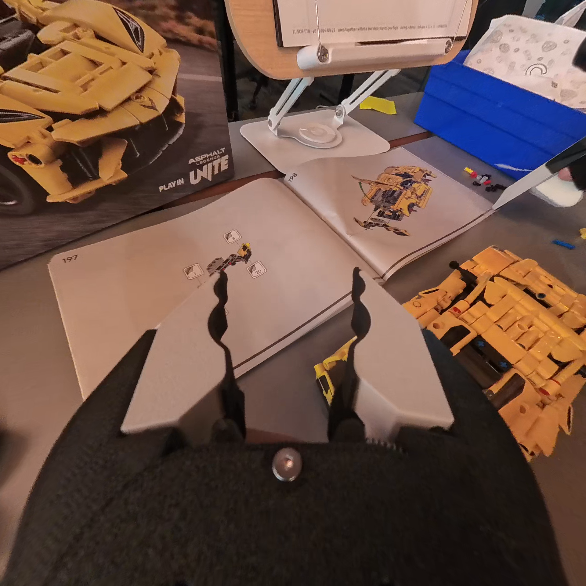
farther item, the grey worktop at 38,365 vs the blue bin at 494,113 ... blue bin
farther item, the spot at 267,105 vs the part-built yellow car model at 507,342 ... spot at 267,105
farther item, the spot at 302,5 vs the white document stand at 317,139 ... white document stand at 317,139
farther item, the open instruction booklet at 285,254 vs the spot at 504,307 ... open instruction booklet at 285,254
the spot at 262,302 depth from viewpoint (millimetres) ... 228
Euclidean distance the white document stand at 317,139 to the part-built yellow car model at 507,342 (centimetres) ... 38.3
